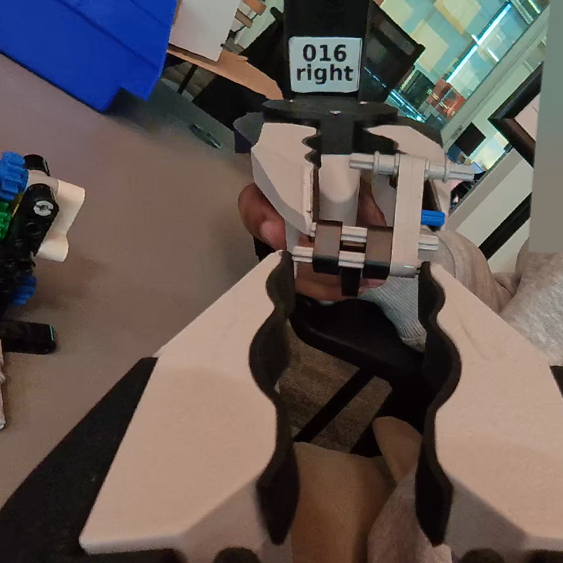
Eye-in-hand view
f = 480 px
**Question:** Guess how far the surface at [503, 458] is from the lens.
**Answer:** In this image, the depth of the surface at [503, 458] is roughly 6.7 centimeters.

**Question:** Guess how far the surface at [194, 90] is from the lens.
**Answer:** In this image, the depth of the surface at [194, 90] is roughly 324.2 centimeters.

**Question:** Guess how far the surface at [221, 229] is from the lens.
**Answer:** In this image, the depth of the surface at [221, 229] is roughly 34.7 centimeters.

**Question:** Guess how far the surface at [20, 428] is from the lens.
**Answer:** In this image, the depth of the surface at [20, 428] is roughly 15.7 centimeters.

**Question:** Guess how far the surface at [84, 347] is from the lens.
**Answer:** In this image, the depth of the surface at [84, 347] is roughly 19.5 centimeters.

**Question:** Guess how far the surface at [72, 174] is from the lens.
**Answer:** In this image, the depth of the surface at [72, 174] is roughly 28.8 centimeters.

